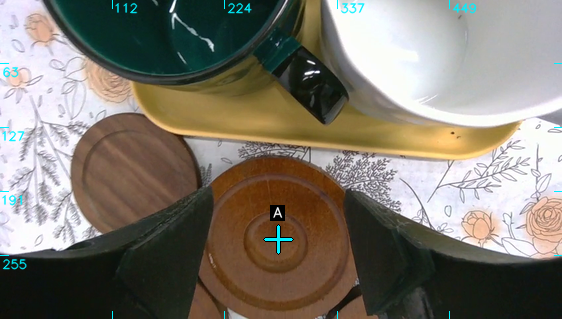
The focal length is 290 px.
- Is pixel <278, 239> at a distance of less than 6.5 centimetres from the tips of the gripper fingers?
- yes
